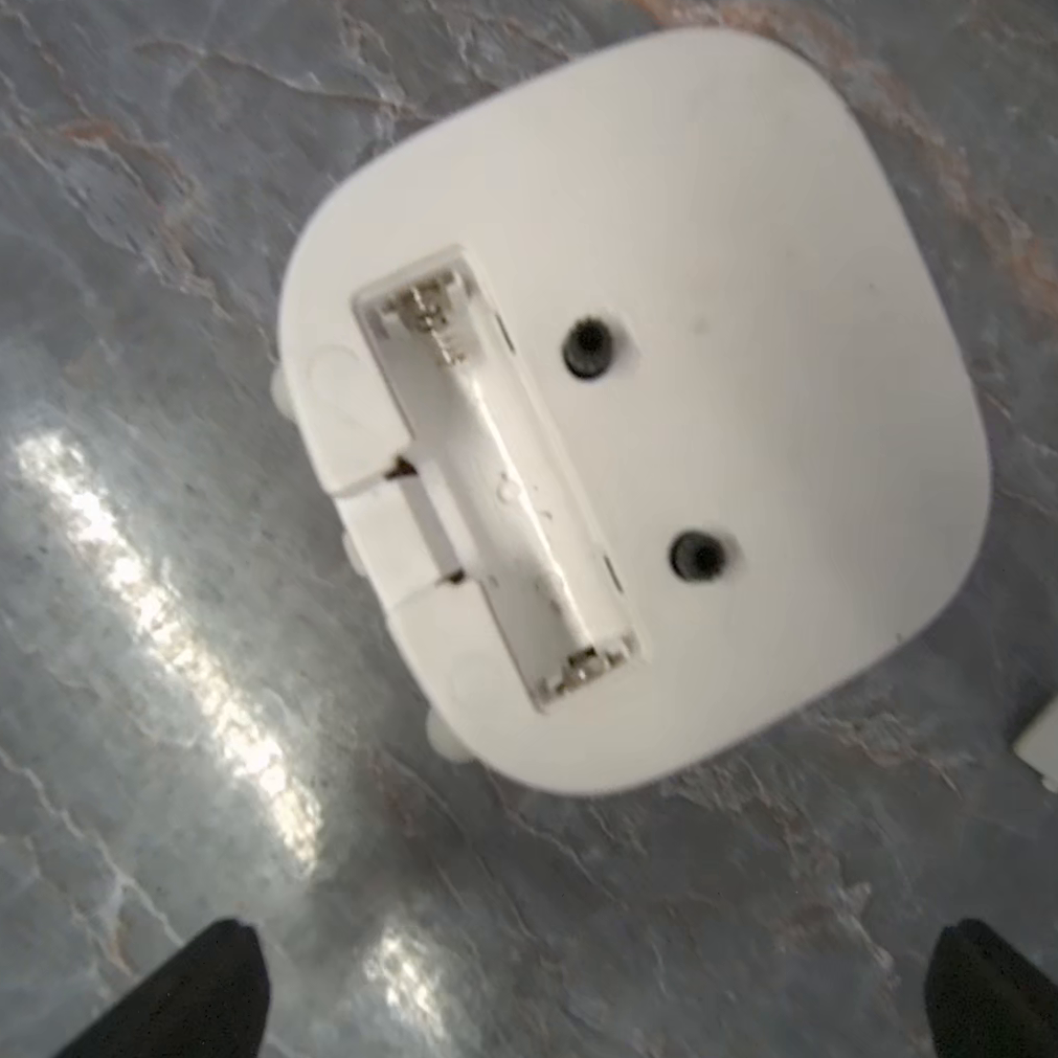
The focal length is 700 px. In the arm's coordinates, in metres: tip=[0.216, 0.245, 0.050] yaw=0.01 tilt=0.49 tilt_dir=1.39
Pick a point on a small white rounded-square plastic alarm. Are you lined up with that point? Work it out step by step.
Small white rounded-square plastic alarm: pixel (774, 423)
Going straight down, the gripper lands at: (572, 853)
Error right in the image ≈ 0.025 m
Error up in the image ≈ 0.069 m
Image right, in the arm's axes = (cos(yaw), sin(yaw)) = (cos(0.01), sin(0.01)) = (1.000, 0.010)
Image up, in the arm's axes = (-sin(yaw), cos(yaw)) = (-0.010, 1.000)
Move = error right × image right + error up × image up = 0.025 × (1.000, 0.010) + 0.069 × (-0.010, 1.000) = (0.024, 0.069) m
Target = tip + move = (0.216, 0.245) + (0.024, 0.069) = (0.240, 0.314) m
Length of the move = √(0.024² + 0.069²) = 0.073 m
Lined up (within 0.02 m)? 0.073 ≥ 0.02, so no
